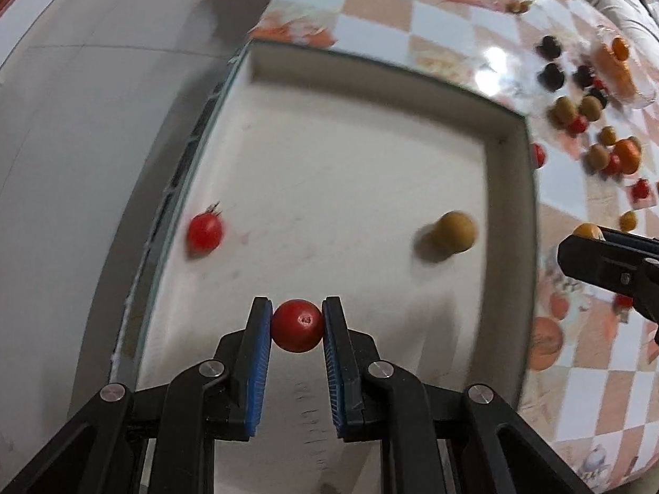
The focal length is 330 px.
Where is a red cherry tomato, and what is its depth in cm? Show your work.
Position in the image: (298, 320)
Edges: (297, 299), (297, 352)
Span in the image = 352 - 299 = 53 px
Actual span: about 1.9 cm
Depth = focal length * actual span / span in the image = 330 * 1.9 / 53 = 11.8 cm
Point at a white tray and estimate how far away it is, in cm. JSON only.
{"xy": [327, 158], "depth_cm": 20.7}
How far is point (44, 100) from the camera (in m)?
0.877
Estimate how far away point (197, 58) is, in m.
0.921
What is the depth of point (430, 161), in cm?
20.9
